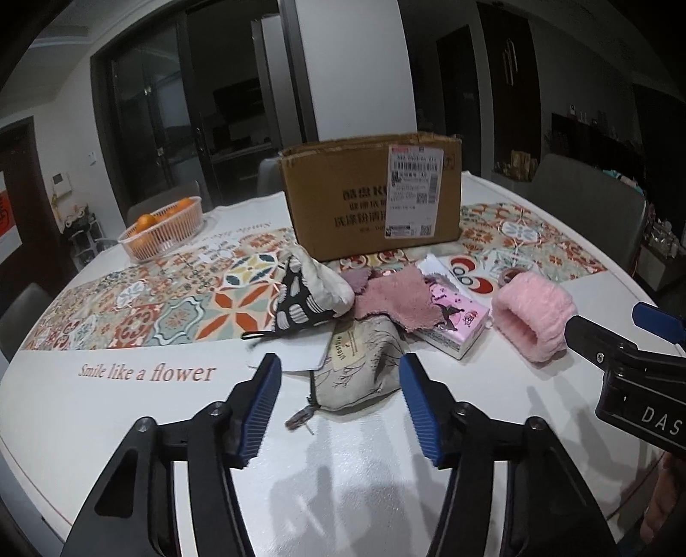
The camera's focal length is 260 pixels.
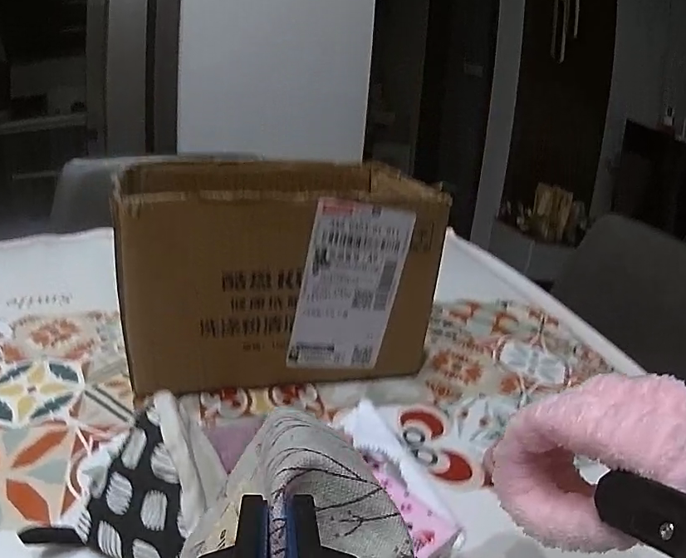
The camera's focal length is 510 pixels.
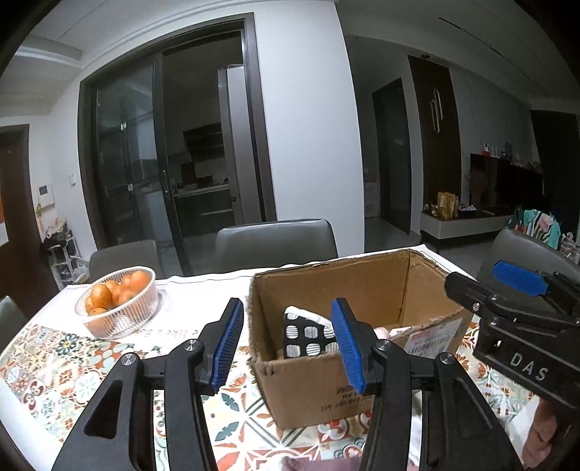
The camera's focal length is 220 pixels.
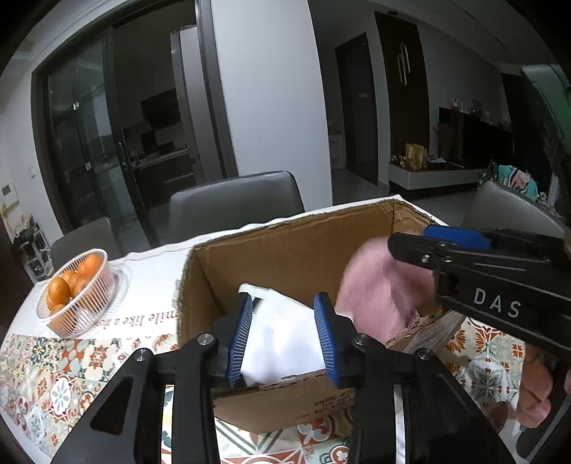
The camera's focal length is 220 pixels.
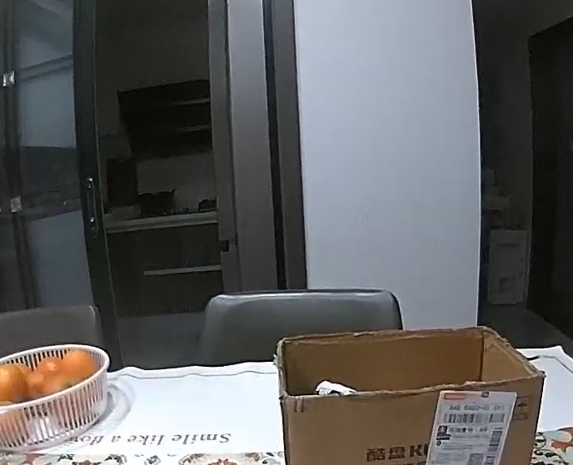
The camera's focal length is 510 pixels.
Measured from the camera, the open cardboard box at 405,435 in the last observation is 39.3 centimetres away.
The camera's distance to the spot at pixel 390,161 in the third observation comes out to 281.7 centimetres.
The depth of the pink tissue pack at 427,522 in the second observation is 23.5 centimetres.
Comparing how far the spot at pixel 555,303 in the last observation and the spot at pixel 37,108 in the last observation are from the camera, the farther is the spot at pixel 555,303 in the last observation.
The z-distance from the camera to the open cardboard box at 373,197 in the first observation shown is 30.9 centimetres.
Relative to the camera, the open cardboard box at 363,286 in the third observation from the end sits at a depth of 29.9 centimetres.
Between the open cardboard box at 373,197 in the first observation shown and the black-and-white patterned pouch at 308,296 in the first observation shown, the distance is 17.2 centimetres.
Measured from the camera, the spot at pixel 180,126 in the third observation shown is 286.9 centimetres away.
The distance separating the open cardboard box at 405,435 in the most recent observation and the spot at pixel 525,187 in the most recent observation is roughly 369.1 centimetres.
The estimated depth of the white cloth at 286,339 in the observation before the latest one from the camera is 16.2 centimetres.
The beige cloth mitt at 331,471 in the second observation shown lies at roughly 12.0 centimetres from the camera.
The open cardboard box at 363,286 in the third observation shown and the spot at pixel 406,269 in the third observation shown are 7.4 centimetres apart.
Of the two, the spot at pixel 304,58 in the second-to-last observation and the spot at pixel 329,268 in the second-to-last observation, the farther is the spot at pixel 304,58 in the second-to-last observation.
